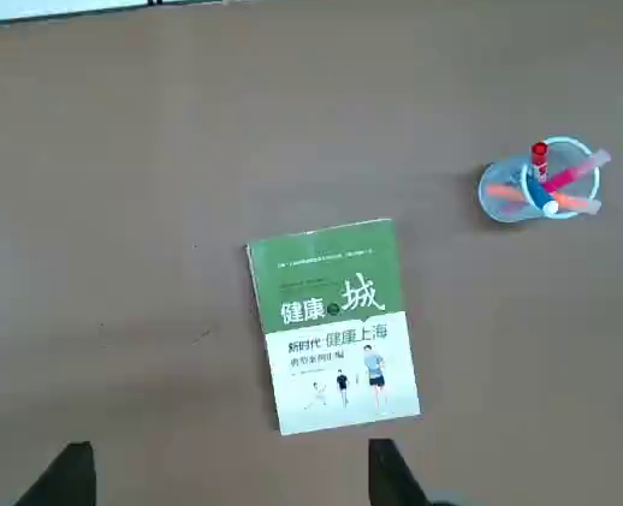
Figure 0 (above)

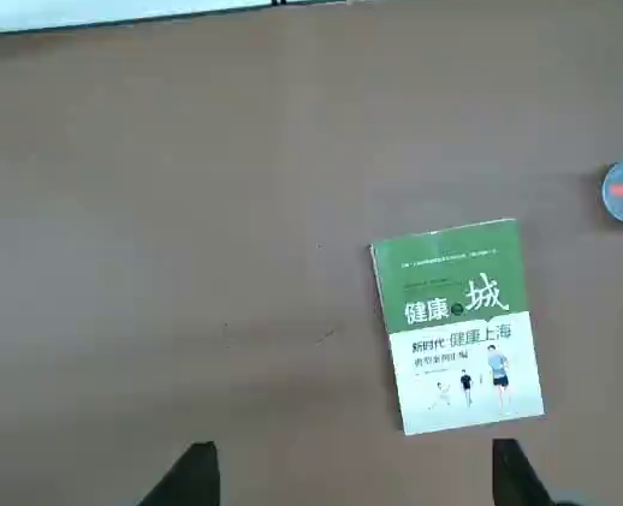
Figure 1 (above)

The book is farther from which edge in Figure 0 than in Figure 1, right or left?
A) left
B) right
B) right
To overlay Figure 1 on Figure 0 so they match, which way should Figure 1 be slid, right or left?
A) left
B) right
A) left
